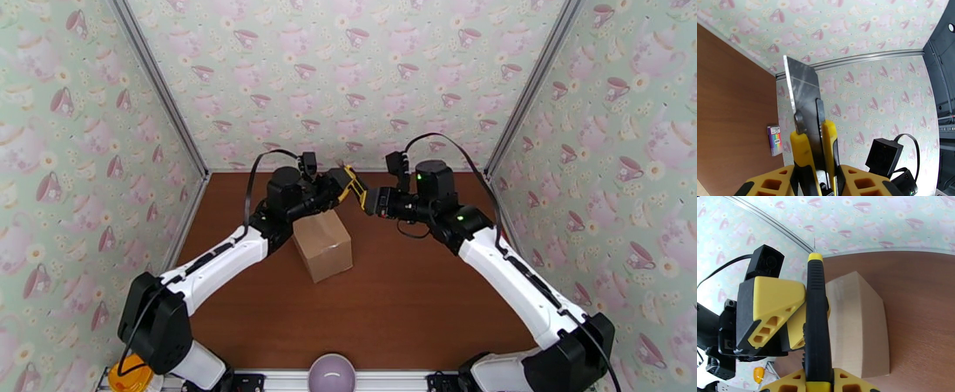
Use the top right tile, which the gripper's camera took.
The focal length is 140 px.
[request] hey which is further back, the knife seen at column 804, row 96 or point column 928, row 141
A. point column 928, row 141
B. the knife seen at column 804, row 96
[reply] A
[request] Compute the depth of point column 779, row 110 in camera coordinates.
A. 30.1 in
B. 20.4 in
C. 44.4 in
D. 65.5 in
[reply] A
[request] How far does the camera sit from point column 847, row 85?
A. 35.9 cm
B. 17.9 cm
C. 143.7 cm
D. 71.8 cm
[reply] D
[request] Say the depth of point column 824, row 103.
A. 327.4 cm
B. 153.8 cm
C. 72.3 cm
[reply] C
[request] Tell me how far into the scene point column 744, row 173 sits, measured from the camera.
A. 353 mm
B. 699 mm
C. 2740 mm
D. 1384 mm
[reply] A
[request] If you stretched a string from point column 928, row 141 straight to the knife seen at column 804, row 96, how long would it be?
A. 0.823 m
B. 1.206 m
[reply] A
